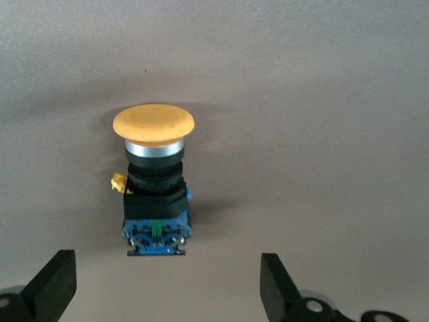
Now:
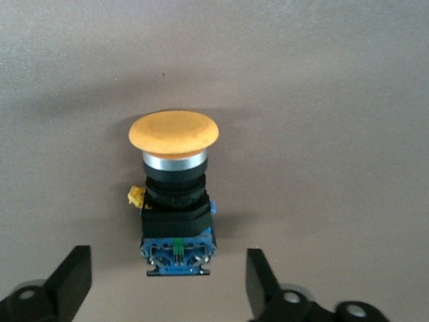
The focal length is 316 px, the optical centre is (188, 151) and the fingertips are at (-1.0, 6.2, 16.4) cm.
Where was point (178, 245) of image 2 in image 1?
[157, 227]
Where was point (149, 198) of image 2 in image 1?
[131, 183]
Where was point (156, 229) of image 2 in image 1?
[136, 212]
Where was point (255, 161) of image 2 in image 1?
[228, 153]
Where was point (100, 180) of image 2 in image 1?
[85, 167]
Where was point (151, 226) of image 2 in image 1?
[132, 209]
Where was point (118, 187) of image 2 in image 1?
[102, 174]
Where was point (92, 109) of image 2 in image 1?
[79, 100]
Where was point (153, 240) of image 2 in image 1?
[134, 222]
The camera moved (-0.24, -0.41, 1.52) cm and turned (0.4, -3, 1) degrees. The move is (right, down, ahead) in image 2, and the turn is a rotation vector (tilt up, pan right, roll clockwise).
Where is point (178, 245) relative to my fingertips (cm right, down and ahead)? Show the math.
Match in image 1: (157, 227)
Lens distortion: small
With the camera's turn undone = (157, 227) rotated by (-0.4, 3, -1) degrees = (175, 229)
Shift in y = 229 - 245 = -16 px
Pixels from centre = 229 - 151 = 78 px
Depth = (focal length × move down - pixels from centre × move ahead) / shift = (316 × (-0.41) - 78 × 1.52) / (-16) = (-129.56 - 118.56) / (-16) = -248.12 / (-16) = 15.5 cm
Right of the camera = (x - centre x) × depth / focal length = (178 - 188) × 15.5 / 316 = -0.5 cm
Down from the camera = (y - centre y) × depth / focal length = (245 - 151) × 15.5 / 316 = 4.6 cm
Offset = (right, down, depth) - fingertips = (-0.5, 4.6, 15.5) - (-1.0, 6.2, 16.4) = (0.5, -1.6, -0.9) cm
If I closed now, would that point be between the fingertips? maybe
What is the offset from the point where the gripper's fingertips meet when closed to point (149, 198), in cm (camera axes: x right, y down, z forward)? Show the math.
Match in image 1: (131, 183)
Lens distortion: small
With the camera's turn undone = (131, 183) rotated by (-0.4, 3, -1) degrees = (148, 186)
Shift in y = 186 - 198 = -12 px
Pixels from centre = 186 - 151 = 35 px
Depth = (focal length × move down - pixels from centre × move ahead) / shift = (316 × (-0.41) - 35 × 1.52) / (-12) = (-129.56 - 53.2) / (-12) = -182.76 / (-12) = 15.2 cm
Right of the camera = (x - centre x) × depth / focal length = (149 - 188) × 15.2 / 316 = -1.9 cm
Down from the camera = (y - centre y) × depth / focal length = (198 - 151) × 15.2 / 316 = 2.3 cm
Offset = (right, down, depth) - fingertips = (-1.9, 2.3, 15.2) - (-1.0, 6.2, 16.4) = (-0.9, -3.9, -1.2) cm
If I closed now, would that point be between the fingertips? no
